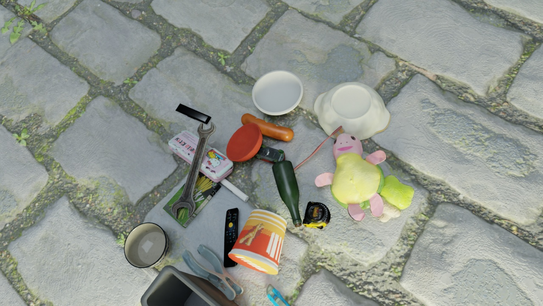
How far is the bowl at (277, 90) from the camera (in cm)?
113.7
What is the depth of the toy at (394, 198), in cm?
96.0
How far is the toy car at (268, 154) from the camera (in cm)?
106.8
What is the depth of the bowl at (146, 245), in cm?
101.6
